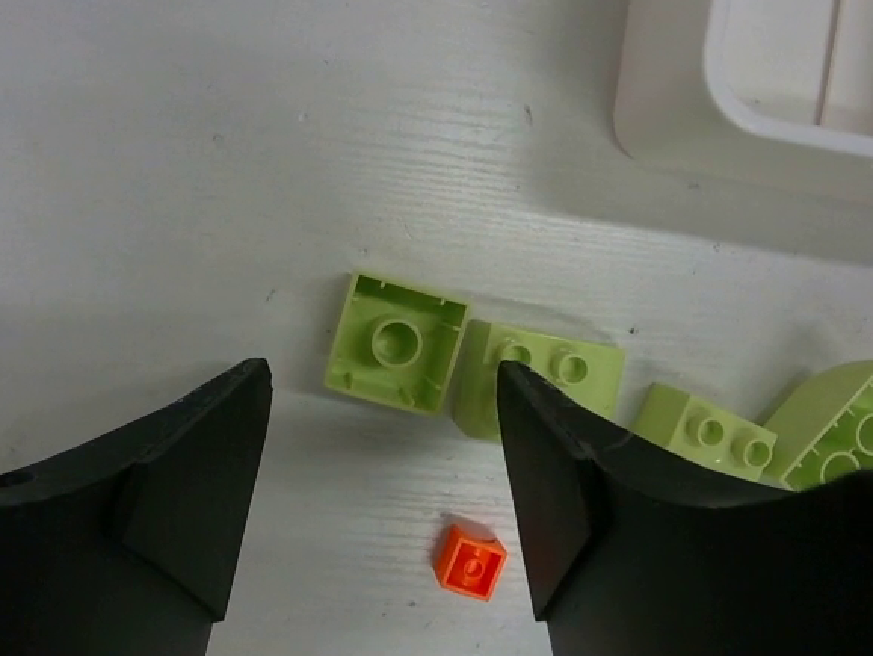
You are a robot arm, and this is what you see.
the tiny orange brick at 471,561 depth (inches)	6.7
the tiny orange brick at 471,561 aperture needed (inches)	0.7
